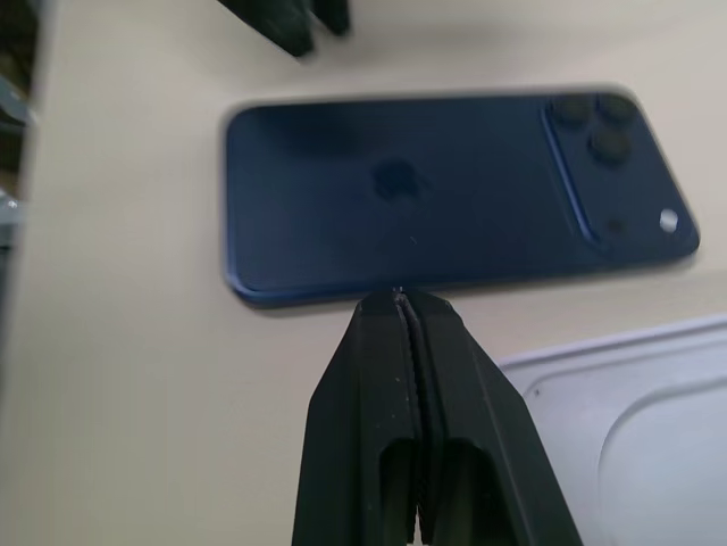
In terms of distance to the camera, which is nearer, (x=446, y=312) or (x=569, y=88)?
(x=446, y=312)

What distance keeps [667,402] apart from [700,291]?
4.4 centimetres

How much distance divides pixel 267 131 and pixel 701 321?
0.155 metres

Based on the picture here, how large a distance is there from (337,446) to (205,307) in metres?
0.089

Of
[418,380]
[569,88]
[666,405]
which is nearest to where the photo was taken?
[418,380]

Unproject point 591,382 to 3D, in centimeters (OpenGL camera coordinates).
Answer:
(6.8, -3.2, -12.9)

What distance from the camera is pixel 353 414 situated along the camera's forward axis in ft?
0.200

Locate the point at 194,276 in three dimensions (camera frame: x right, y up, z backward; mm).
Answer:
(-51, -1, -139)

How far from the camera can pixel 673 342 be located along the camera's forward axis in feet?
0.450

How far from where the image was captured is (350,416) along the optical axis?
61 millimetres

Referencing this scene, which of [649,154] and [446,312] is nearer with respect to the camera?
[446,312]

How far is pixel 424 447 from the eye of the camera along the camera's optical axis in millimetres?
59

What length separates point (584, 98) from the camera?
17.1 centimetres

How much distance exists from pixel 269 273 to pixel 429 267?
0.049 meters

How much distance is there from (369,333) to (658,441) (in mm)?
102

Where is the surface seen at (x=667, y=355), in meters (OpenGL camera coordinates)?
(0.094, -0.025, -0.135)

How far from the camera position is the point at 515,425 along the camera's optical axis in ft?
0.200

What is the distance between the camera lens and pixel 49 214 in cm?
14.6

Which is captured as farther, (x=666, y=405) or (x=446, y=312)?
(x=666, y=405)

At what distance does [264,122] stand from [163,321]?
75mm

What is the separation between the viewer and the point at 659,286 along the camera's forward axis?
14.7 centimetres

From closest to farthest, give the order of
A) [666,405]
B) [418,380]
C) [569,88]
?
[418,380] < [666,405] < [569,88]

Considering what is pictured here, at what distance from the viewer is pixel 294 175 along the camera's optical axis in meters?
0.149
